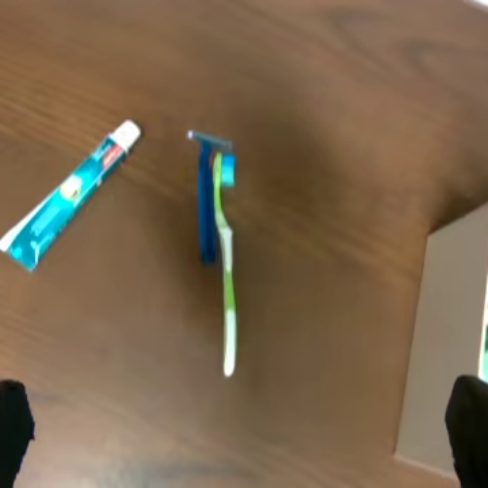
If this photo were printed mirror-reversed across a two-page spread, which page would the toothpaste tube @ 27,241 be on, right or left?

Right

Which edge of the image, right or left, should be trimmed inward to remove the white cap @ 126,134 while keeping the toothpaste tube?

Right

